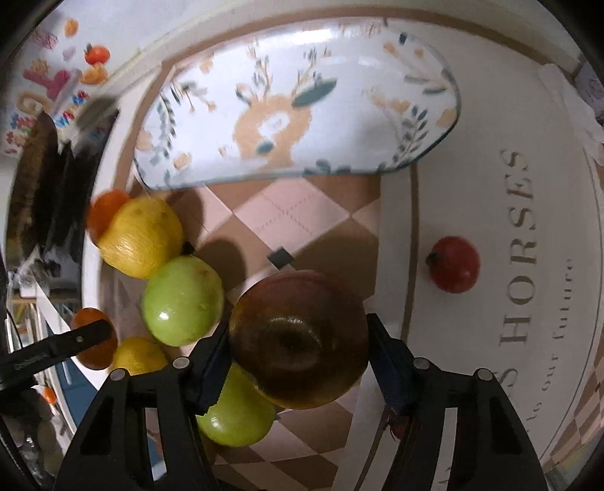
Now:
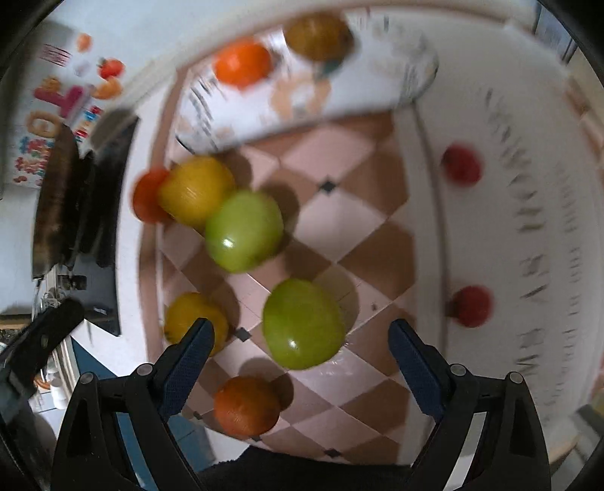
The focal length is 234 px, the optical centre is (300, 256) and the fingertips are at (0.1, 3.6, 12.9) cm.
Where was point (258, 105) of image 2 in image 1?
[223, 133]
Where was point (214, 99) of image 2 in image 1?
[182, 112]
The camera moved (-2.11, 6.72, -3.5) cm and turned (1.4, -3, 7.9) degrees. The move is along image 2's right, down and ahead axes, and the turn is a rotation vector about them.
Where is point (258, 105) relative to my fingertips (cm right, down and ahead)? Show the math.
Same point in image 1: (223, 133)
Lens distortion: too large to triangulate
Depth by eye: about 20.1 cm
Right of the camera: about -4.3 cm
Down from the camera: about -15.5 cm
From the fingertips = (right, down, depth) - fingertips = (-4.3, -15.5, 20.1) - (0.1, 3.6, 12.9) = (-4.4, -19.1, 7.2) cm
Between the fingers? no
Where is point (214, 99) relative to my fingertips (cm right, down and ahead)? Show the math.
Same point in image 1: (182, 112)
Lens distortion: too large to triangulate
Depth by eye: about 22.2 cm
Right of the camera: about -10.5 cm
Down from the camera: about -19.1 cm
From the fingertips = (right, down, depth) - fingertips = (-10.5, -19.1, 22.2) - (0.1, 3.6, 12.9) = (-10.6, -22.7, 9.3) cm
Between the fingers? no
